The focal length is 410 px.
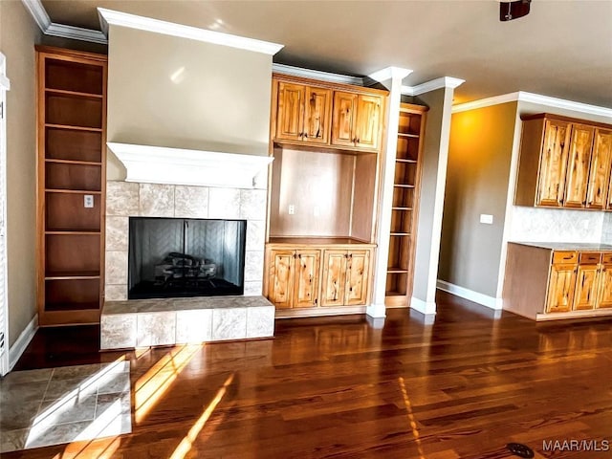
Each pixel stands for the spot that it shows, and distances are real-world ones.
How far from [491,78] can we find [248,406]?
4292mm

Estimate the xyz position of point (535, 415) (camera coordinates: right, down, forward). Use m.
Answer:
(1.53, 1.24, 2.72)

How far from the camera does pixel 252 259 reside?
4102 mm

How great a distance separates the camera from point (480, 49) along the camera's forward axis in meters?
3.74

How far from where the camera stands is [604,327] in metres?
4.92

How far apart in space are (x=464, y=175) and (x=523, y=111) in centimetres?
115

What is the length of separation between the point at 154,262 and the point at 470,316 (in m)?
3.74

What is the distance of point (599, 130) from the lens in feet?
17.5

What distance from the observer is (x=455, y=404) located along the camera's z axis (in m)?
2.82

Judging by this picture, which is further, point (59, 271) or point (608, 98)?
point (608, 98)

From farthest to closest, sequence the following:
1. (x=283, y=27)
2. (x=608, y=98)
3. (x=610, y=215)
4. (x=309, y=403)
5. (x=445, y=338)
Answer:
(x=610, y=215) > (x=608, y=98) > (x=445, y=338) > (x=283, y=27) > (x=309, y=403)

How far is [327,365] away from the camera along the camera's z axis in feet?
10.9

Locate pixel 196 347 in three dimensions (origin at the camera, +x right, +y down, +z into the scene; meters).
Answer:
(-0.95, 1.03, 3.56)

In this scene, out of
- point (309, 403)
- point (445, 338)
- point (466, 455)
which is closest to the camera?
point (466, 455)

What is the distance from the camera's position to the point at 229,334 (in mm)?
3727

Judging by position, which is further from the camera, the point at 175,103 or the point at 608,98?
the point at 608,98

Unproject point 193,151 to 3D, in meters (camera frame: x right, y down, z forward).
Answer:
(-0.96, -0.67, 3.49)

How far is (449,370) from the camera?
3.38m

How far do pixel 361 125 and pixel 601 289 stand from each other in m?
3.77

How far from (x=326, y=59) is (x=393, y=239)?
2.41 m

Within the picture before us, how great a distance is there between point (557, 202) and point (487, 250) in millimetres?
1037

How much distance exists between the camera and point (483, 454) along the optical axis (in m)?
2.27
